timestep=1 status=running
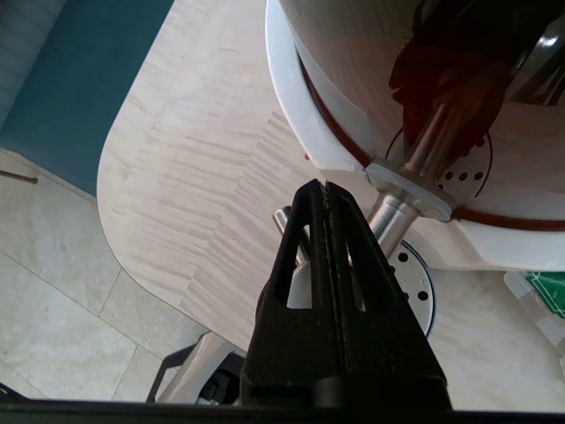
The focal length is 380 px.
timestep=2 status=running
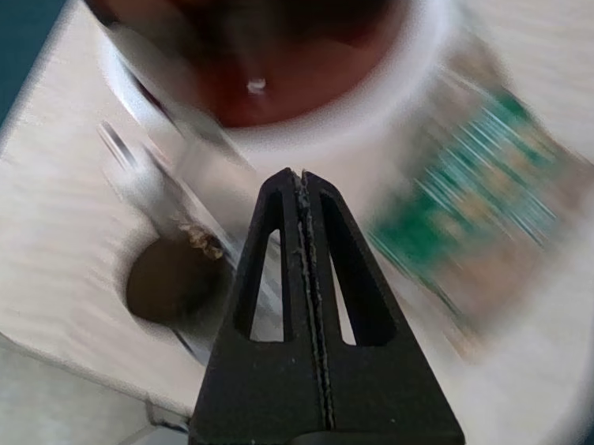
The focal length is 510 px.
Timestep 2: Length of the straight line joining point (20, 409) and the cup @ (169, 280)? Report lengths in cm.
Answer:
~120.7cm
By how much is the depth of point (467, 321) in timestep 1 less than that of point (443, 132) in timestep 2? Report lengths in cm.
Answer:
5.9cm
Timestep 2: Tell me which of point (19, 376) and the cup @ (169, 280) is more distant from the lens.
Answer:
Point (19, 376)
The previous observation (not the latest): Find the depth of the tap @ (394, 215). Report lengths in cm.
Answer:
~12.8cm
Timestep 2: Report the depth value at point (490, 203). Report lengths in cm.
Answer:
~38.6cm
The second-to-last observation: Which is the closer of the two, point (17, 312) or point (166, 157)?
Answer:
Point (166, 157)
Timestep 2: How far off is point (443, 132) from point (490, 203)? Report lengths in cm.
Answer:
~6.2cm
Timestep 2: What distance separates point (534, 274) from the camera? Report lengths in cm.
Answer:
~40.7cm
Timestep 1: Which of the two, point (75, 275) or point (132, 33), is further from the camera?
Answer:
Point (75, 275)
